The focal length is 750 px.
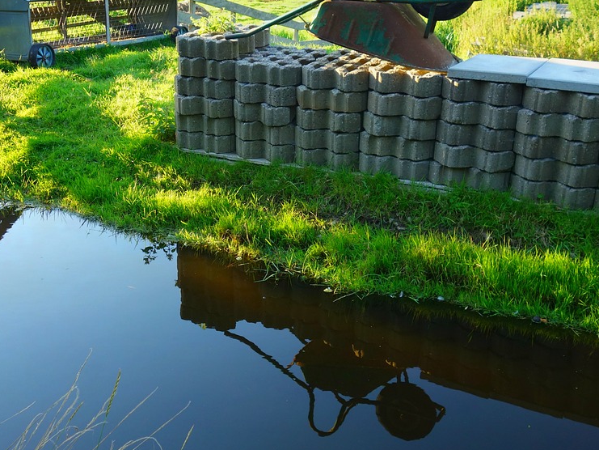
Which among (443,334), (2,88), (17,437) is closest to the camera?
(17,437)

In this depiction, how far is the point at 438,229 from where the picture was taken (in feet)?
21.6

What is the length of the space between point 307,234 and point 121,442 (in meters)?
2.86

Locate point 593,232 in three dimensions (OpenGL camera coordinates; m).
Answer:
(2.36, -0.05, -6.36)

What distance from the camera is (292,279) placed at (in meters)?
5.99

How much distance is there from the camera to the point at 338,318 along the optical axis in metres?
5.45

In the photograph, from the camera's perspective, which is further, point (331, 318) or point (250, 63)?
point (250, 63)

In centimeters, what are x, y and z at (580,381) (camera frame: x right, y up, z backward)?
(169, -95, -485)

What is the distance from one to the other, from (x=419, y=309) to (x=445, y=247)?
67cm

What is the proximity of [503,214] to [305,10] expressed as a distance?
8.95 ft

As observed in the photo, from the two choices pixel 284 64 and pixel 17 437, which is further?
pixel 284 64

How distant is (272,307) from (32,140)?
4380mm

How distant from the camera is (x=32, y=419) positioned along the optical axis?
13.0 feet

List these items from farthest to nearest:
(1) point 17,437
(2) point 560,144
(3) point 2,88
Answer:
(3) point 2,88
(2) point 560,144
(1) point 17,437

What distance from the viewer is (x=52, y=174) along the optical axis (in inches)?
301

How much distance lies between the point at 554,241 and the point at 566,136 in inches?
35.6

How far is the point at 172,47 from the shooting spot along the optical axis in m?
13.5

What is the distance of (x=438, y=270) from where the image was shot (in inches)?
234

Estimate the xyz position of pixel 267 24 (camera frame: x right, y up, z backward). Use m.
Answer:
(-0.32, 2.05, -7.58)

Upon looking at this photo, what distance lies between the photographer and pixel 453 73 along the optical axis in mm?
6730

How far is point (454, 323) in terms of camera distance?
5.44 metres

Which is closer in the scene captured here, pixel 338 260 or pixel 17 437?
pixel 17 437

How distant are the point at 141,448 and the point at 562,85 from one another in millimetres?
4538
